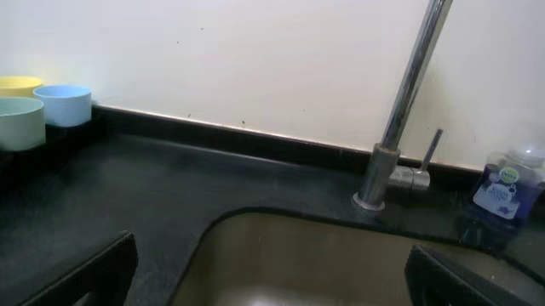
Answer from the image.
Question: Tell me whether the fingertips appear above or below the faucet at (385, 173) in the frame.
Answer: Below.

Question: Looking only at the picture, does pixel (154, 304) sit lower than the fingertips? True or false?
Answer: True.

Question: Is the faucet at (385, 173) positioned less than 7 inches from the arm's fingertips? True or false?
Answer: False.

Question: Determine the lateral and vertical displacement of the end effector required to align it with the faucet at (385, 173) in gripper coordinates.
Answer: Right 6.0 inches; down 5.2 inches.

